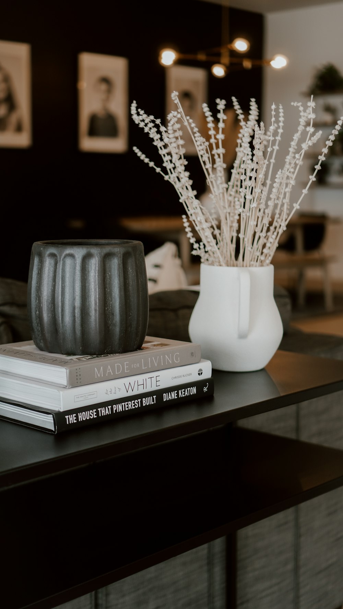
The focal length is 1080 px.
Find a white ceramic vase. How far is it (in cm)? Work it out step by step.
Pixel: (237, 317)
Edges: (233, 267), (240, 371)
Apparent span = sqrt((240 - 233)**2 + (371 - 267)**2) = 104 px
Actual span ~ 18.6 cm
Distance = focal length * actual span / apparent span = 1080 * 18.6 / 104 = 193.2 cm
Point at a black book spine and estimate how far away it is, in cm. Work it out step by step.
Pixel: (132, 405)
Edges: (55, 423), (214, 385)
Apparent span = sqrt((214 - 55)**2 + (423 - 385)**2) = 163 px
Actual span ~ 25.0 cm
Distance = focal length * actual span / apparent span = 1080 * 25.0 / 163 = 165.6 cm
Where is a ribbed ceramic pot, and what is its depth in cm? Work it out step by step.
Pixel: (88, 296)
Edges: (27, 293), (148, 299)
Apparent span = sqrt((148 - 27)**2 + (299 - 293)**2) = 121 px
Actual span ~ 18.9 cm
Distance = focal length * actual span / apparent span = 1080 * 18.9 / 121 = 168.7 cm
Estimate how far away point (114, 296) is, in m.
1.69
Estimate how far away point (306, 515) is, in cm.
236.1
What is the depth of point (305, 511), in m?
2.36
